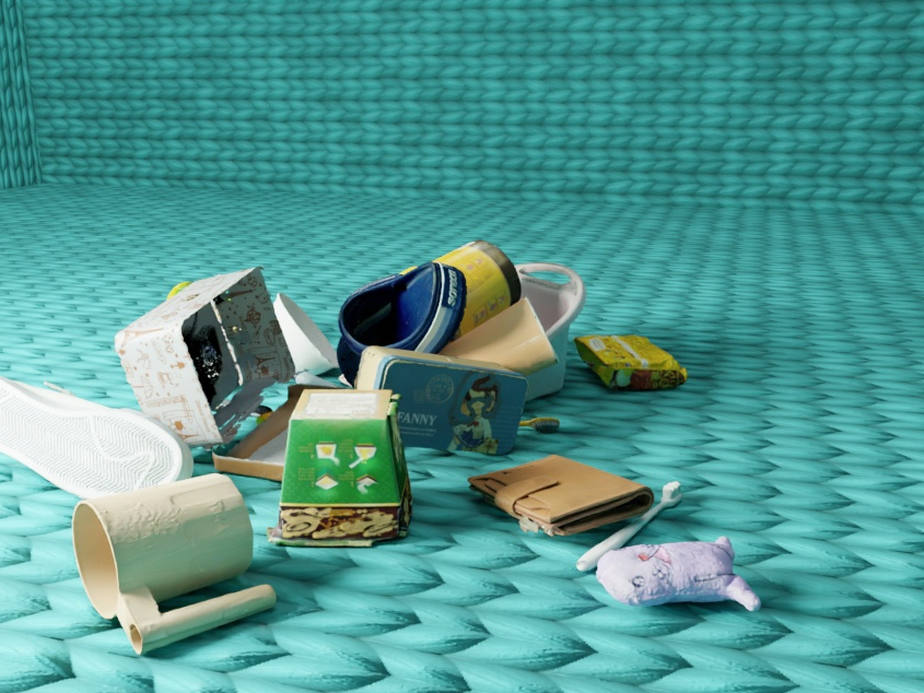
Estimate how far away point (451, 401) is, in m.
0.939
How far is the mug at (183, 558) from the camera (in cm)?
70.9
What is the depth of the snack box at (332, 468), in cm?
84.1
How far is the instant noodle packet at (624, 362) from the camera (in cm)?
124.2
